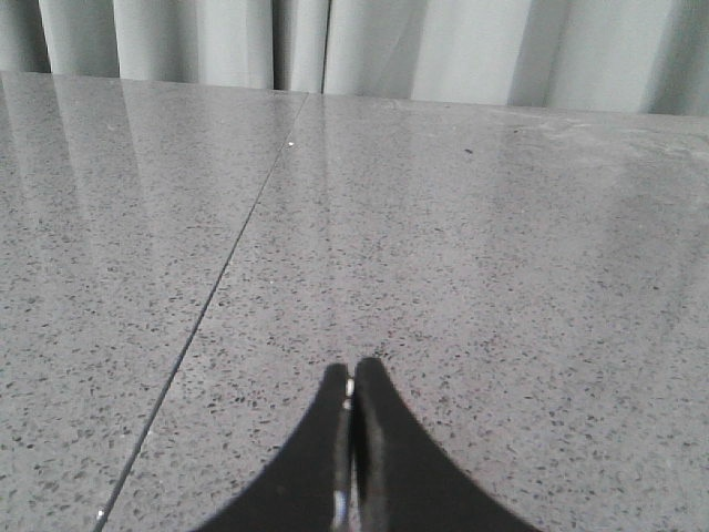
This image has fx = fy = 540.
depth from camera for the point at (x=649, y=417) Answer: Roughly 8.5 in
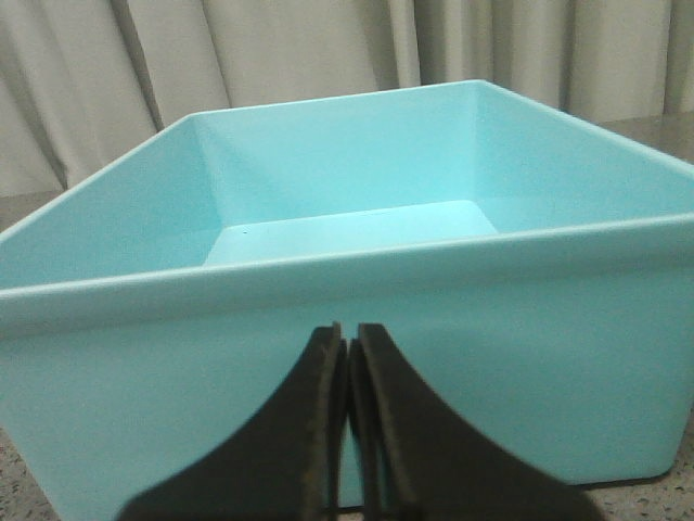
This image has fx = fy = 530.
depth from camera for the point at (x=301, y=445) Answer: Roughly 2.8 in
